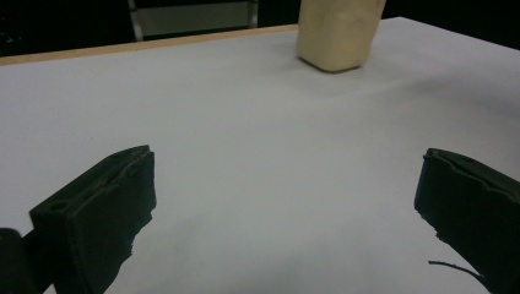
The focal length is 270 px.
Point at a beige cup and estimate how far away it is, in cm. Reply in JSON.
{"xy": [339, 21], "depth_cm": 30.7}
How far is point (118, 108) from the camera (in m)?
0.261
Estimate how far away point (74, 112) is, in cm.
25.3
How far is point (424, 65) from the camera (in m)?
0.393
